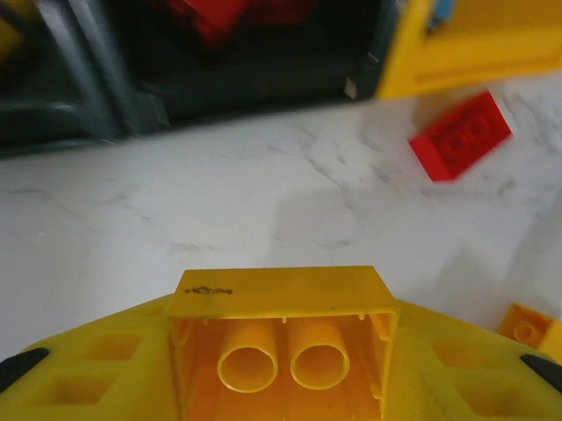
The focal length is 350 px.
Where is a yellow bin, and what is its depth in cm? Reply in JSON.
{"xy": [493, 39], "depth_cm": 16.7}
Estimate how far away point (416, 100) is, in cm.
21.0
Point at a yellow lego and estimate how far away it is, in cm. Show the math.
Pixel: (313, 344)
Edges: (34, 343), (522, 343)
Size in the image = 522 − 34 = 488 px
True size ≈ 9.6 cm
Distance from the camera = focal length × true size / size in the image = 350 × 9.6 / 488 = 6.9 cm
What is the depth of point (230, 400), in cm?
8.1
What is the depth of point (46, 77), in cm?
17.0
